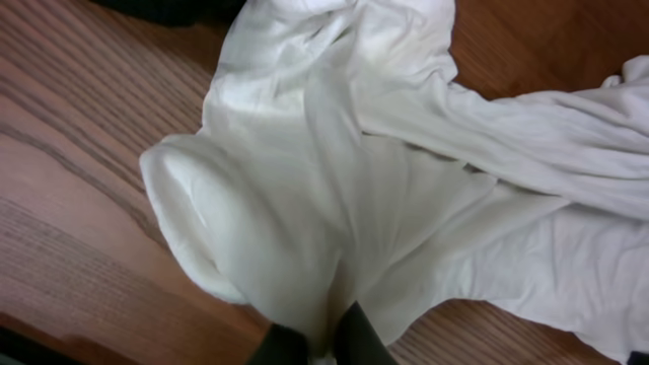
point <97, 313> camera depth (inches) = 10
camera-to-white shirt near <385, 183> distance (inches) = 10
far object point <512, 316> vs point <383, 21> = point <512, 316>
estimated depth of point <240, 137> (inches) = 9
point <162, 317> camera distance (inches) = 10
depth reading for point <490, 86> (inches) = 10
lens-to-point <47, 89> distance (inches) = 9
